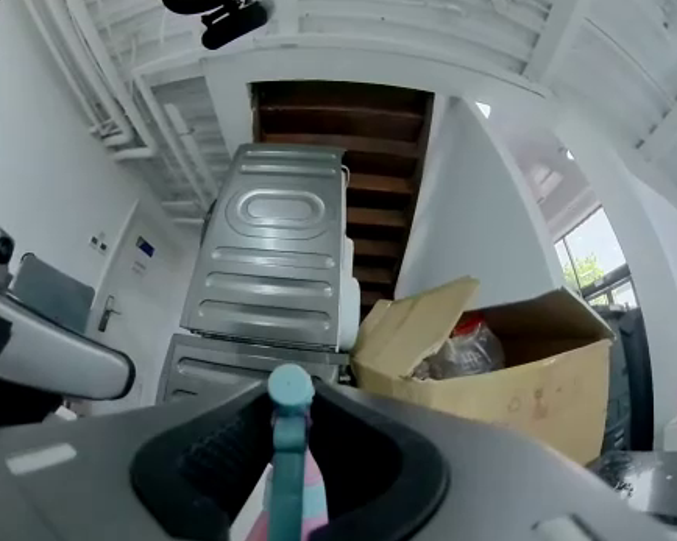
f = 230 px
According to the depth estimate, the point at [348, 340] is 0.70 metres from the camera.
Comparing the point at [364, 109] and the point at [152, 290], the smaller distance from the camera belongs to the point at [364, 109].
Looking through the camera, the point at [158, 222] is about 2.15 metres away.
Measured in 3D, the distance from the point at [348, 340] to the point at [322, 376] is 0.15 metres.
